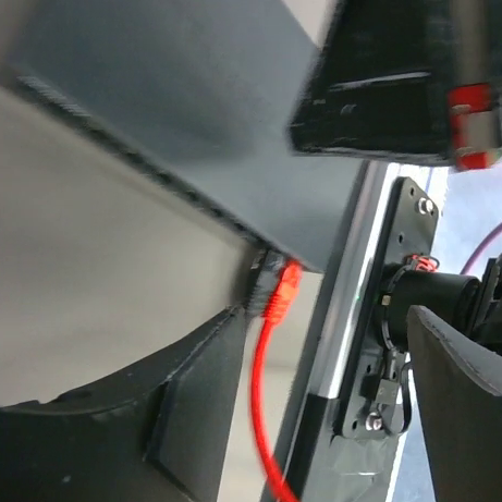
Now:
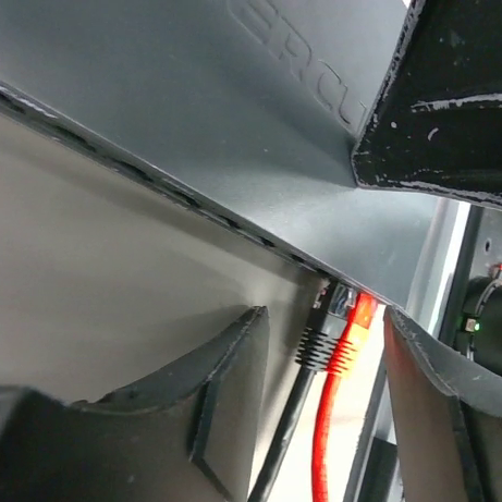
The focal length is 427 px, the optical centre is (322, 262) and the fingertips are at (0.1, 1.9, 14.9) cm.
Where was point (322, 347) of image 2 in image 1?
[258, 297]
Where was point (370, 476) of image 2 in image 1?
[304, 425]
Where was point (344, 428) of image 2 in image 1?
[277, 374]
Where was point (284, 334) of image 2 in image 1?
[229, 287]
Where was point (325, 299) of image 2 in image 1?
[261, 261]
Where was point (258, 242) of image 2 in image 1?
[210, 212]
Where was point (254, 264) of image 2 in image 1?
[206, 229]
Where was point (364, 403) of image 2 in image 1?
[296, 355]
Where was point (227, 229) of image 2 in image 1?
[186, 199]
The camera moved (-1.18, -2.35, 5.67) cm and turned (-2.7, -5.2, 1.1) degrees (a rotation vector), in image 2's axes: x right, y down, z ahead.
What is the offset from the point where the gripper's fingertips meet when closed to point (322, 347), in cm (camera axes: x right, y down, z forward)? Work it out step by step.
In image 1: (258, 297)
Lens distortion: small
Without the rotation = (258, 297) rotated by (2.7, 5.2, -1.1) degrees = (298, 277)
Parallax in y = 277 - 347 = -70 px
Pixels from centre = 277 - 262 = 15 px
Depth = (focal length · move down - pixels from centre · move ahead) / parallax = (427 · (-2.35) - 15 · 5.67) / (-70) = (-1003.45 - 85.05) / (-70) = -1088.5 / (-70) = 15.6 cm
Right of the camera = (x - centre x) · depth / focal length = (322 - 322) · 15.6 / 427 = 0.0 cm
Down from the camera = (y - centre y) · depth / focal length = (347 - 262) · 15.6 / 427 = 3.1 cm
From the fingertips = (right, down, depth) - fingertips = (0.0, 3.1, 15.6) - (0.1, 1.9, 14.9) = (-0.1, 1.2, 0.7) cm
If I closed now, would that point be between the fingertips? maybe
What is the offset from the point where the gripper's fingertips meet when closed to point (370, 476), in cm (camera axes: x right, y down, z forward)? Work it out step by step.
In image 1: (304, 425)
Lens distortion: small
Without the rotation = (304, 425) rotated by (2.7, 5.2, -1.1) degrees = (346, 402)
Parallax in y = 402 - 476 = -74 px
Pixels from centre = 402 - 262 = 140 px
Depth = (focal length · move down - pixels from centre · move ahead) / parallax = (427 · (-2.35) - 140 · 5.67) / (-74) = (-1003.45 - 793.8) / (-74) = -1797.25 / (-74) = 24.3 cm
Right of the camera ≈ 2.8 cm
Down from the camera ≈ 12.4 cm
From the fingertips = (right, down, depth) - fingertips = (2.8, 12.4, 24.3) - (0.1, 1.9, 14.9) = (2.7, 10.5, 9.4) cm
If I closed now, would that point be between the fingertips? no
